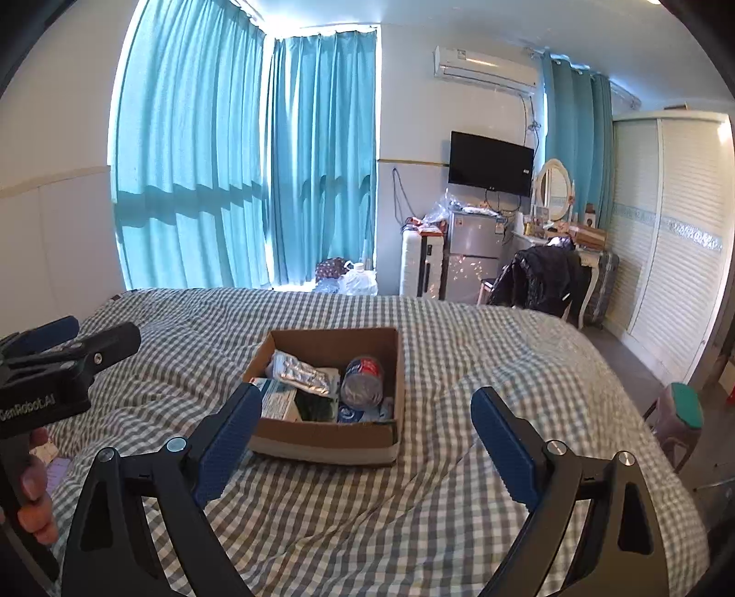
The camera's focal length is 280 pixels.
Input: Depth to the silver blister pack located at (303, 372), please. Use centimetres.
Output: 38.8 cm.
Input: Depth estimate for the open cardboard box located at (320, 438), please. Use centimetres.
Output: 30.1 cm.
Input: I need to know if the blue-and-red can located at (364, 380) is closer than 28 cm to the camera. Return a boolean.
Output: False
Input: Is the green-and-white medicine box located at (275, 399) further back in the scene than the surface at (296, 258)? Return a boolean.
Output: False
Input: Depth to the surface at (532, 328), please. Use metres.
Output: 0.624 m.
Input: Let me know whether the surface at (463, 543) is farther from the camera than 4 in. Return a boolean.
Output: True
